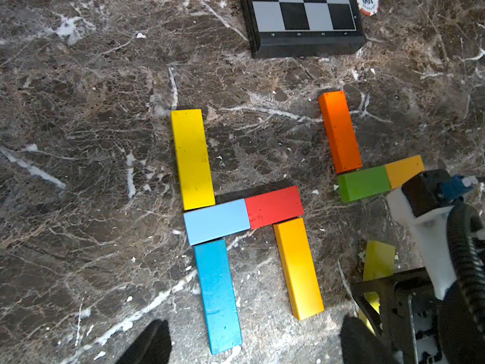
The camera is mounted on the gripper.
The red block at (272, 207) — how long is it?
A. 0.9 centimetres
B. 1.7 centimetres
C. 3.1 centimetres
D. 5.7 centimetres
D. 5.7 centimetres
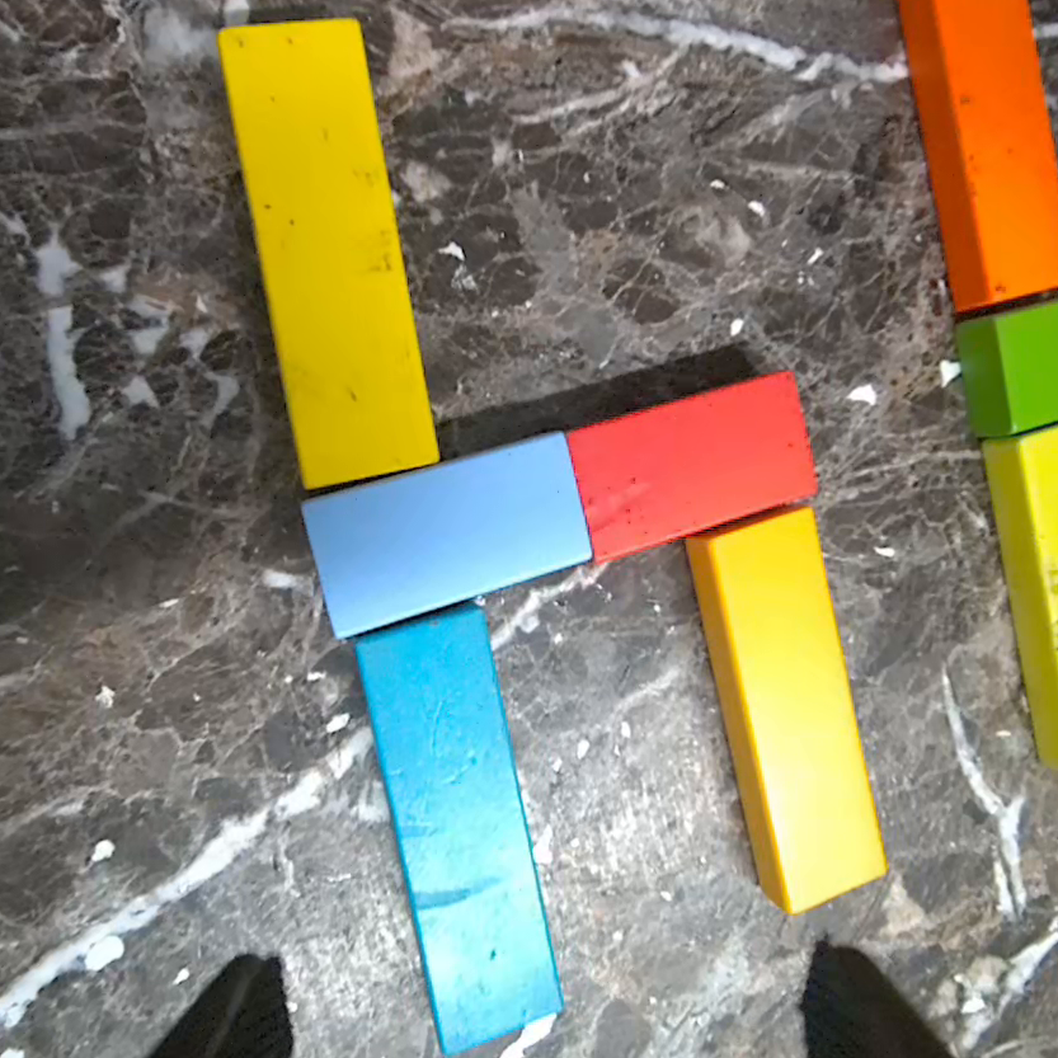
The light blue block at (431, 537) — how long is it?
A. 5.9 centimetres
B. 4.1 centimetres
A. 5.9 centimetres
